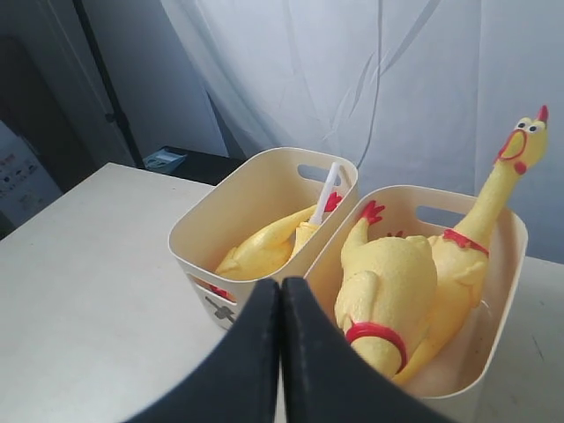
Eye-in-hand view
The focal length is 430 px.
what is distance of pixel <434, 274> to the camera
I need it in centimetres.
40.3

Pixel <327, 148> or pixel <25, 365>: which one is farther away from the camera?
pixel <327, 148>

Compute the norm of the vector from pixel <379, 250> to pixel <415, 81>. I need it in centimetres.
36.3

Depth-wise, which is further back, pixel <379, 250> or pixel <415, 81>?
pixel <415, 81>

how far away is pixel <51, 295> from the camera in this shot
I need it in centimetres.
71.3

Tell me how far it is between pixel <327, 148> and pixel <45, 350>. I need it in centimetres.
58.2

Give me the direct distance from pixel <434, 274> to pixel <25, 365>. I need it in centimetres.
56.5

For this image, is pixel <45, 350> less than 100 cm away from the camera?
Yes.

